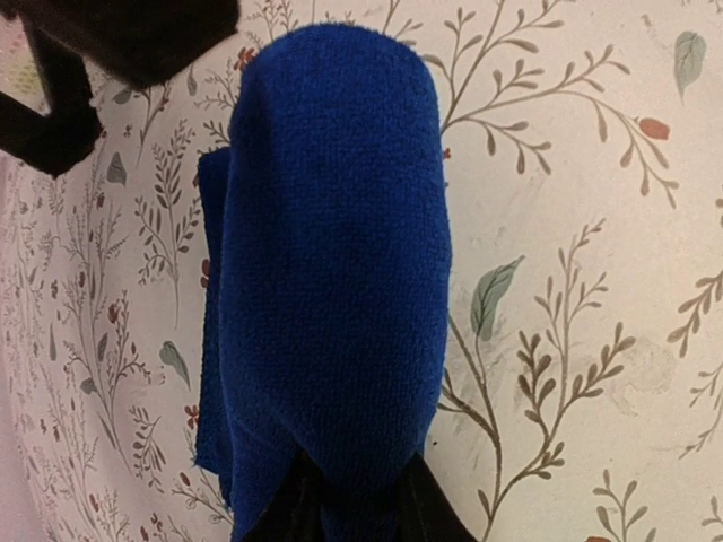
(1) What is the distance between the camera and the spot at (668, 434)?
Solution: From the viewpoint of this photo, the spot at (668, 434) is 8.1 centimetres away.
(2) Identify whichever of the spot at (372, 125) and the spot at (566, 316) lies farther from the camera.
Solution: Between the spot at (372, 125) and the spot at (566, 316), the object deeper in the scene is the spot at (566, 316).
(3) what's the real distance the spot at (416, 313) to the spot at (668, 434)
Solution: Straight-line distance, the spot at (416, 313) to the spot at (668, 434): 8.9 centimetres.
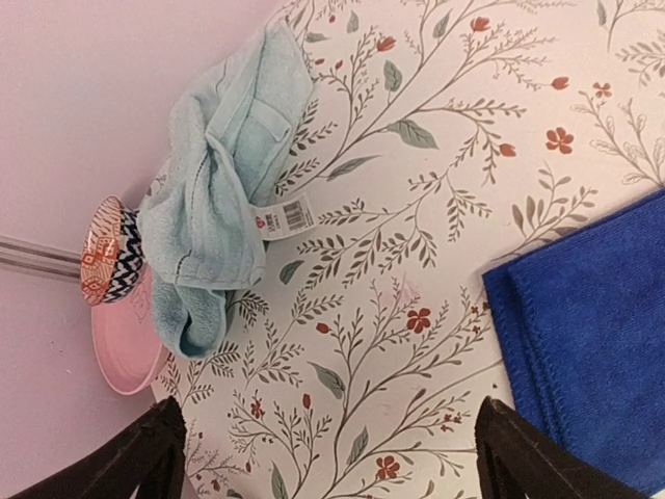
(4) What is the distance between the camera and the spot at (558, 58)?
Solution: From the viewpoint of this photo, the spot at (558, 58) is 16.5 centimetres away.
(5) Identify whichever of the spot at (554, 197) and the spot at (317, 143) lies farther from the camera.
Solution: Between the spot at (554, 197) and the spot at (317, 143), the object deeper in the scene is the spot at (317, 143).
(6) what's the real distance the spot at (554, 197) to the spot at (34, 174)
Solution: Straight-line distance, the spot at (554, 197) to the spot at (34, 174): 49.1 centimetres.
